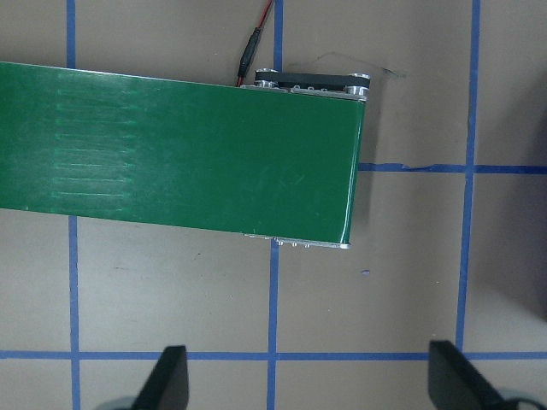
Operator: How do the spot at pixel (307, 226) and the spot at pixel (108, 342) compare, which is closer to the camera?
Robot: spot at pixel (307, 226)
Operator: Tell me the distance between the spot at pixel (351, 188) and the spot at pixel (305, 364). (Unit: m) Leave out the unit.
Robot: 0.239
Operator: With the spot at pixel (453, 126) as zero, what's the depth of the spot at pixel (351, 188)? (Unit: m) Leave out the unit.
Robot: -0.066
